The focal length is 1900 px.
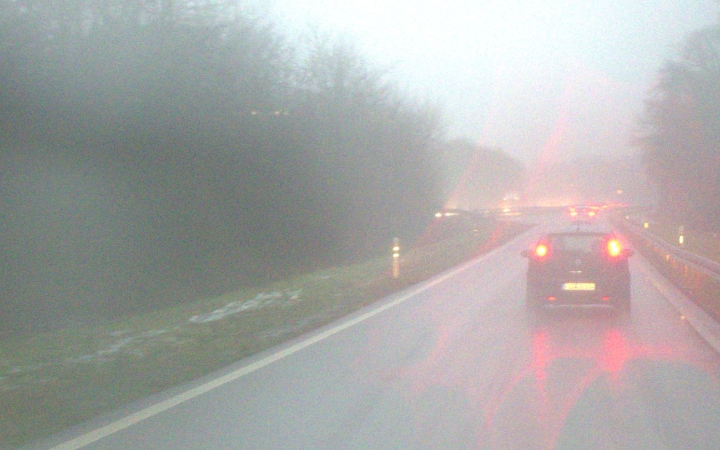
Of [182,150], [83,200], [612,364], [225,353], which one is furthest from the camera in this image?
[182,150]

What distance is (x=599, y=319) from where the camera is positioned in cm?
2953

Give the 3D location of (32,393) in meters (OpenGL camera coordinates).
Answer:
(-3.07, -1.57, -17.80)

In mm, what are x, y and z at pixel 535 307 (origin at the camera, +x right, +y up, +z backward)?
(2738, -1268, -29617)

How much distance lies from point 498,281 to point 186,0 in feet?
58.2

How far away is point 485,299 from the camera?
29669 millimetres

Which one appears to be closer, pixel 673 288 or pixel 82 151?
pixel 673 288

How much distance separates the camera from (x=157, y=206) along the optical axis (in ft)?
143

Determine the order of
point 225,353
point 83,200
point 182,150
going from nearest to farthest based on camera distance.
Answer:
1. point 225,353
2. point 83,200
3. point 182,150

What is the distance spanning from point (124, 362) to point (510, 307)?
27.7 feet

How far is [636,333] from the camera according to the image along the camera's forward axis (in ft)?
96.6

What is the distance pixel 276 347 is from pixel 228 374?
4845 mm

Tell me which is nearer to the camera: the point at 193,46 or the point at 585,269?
the point at 585,269

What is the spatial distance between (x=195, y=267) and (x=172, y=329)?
66.0 ft

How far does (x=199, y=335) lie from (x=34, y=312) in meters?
7.16

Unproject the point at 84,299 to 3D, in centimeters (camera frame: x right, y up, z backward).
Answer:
(-529, -142, -3648)

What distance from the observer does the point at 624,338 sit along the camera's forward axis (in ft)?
96.8

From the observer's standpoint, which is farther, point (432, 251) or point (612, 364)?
point (432, 251)

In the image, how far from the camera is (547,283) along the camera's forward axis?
2955 cm

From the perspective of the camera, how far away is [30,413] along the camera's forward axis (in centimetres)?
1557

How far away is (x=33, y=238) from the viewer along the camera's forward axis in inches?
1401

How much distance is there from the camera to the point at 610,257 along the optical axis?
29.7 metres

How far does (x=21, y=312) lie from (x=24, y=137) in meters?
3.01
